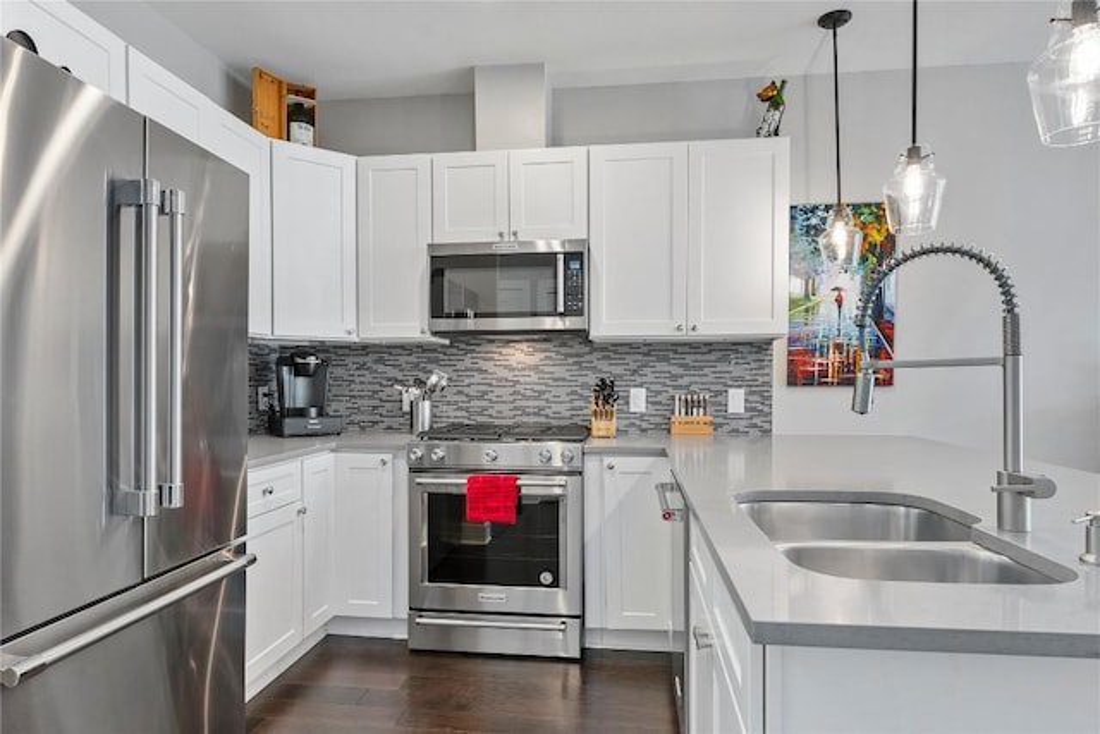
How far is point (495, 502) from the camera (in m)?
2.713
